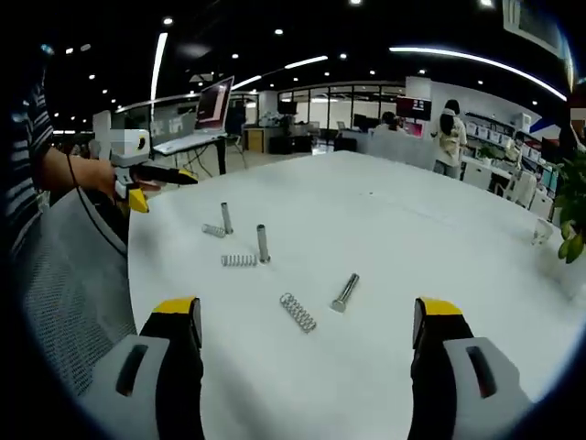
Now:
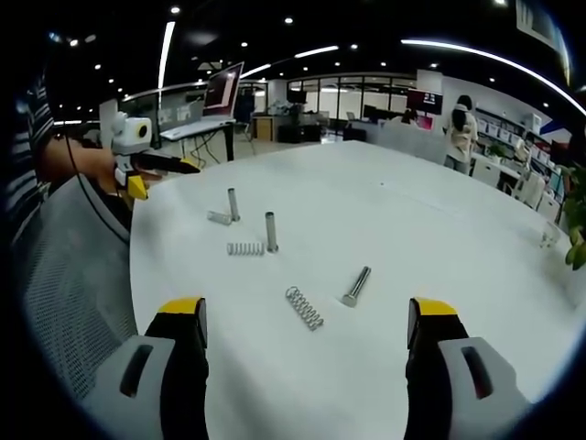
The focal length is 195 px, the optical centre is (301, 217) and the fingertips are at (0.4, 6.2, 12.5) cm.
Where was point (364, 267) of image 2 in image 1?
[352, 274]
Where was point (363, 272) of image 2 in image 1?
[351, 279]
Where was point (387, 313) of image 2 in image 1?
[376, 317]
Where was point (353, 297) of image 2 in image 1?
[342, 302]
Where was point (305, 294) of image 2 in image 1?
[298, 300]
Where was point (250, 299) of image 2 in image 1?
[244, 306]
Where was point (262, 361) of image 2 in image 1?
[257, 365]
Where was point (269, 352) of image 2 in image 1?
[264, 356]
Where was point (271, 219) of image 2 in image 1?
[262, 231]
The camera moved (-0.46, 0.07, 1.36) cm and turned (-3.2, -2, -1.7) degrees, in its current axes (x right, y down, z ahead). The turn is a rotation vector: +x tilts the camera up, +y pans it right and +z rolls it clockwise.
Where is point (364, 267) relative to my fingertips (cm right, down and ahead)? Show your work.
Match in image 1: (352, 274)
Lens distortion: small
Corrected for the turn = (352, 274) rotated by (3.2, 2, 1.7) degrees = (357, 264)
Disparity in x = 357 − 364 = -7 px, too small to triangulate
Estimated depth ≈ 22.9 cm
Right of the camera ≈ 7.9 cm
Down from the camera ≈ 6.3 cm
Offset = (right, down, depth) − fingertips = (7.9, 6.3, 22.9) − (0.4, 6.2, 12.5) = (7.5, 0.1, 10.4) cm
Is that point where the fingertips would close? no
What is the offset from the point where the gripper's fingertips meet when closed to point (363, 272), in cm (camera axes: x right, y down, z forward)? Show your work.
Match in image 1: (351, 279)
Lens distortion: small
Corrected for the turn = (351, 279) rotated by (3.2, 2, 1.7) degrees = (356, 269)
Disparity in x = 356 − 363 = -7 px, too small to triangulate
Estimated depth ≈ 22.2 cm
Right of the camera ≈ 7.5 cm
Down from the camera ≈ 6.7 cm
Offset = (right, down, depth) − fingertips = (7.5, 6.7, 22.2) − (0.4, 6.2, 12.5) = (7.1, 0.5, 9.7) cm
Is that point where the fingertips would close? no
